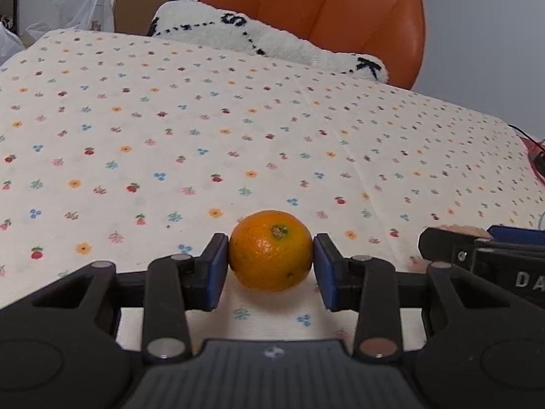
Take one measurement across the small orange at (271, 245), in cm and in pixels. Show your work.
Actual span ≈ 3.5 cm
Opposite edges: (271, 210), (271, 292)
Span in pixels = 292 - 210 = 82 px
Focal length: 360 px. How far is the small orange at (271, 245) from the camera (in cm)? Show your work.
Depth = focal length × actual span / span in pixels = 360 × 3.5 / 82 = 15.4 cm
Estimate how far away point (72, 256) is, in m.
0.159
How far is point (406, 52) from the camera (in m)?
0.650
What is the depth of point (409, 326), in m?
0.181
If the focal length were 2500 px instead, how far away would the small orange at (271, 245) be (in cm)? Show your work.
Depth = focal length × actual span / span in pixels = 2500 × 3.5 / 82 = 106.7 cm
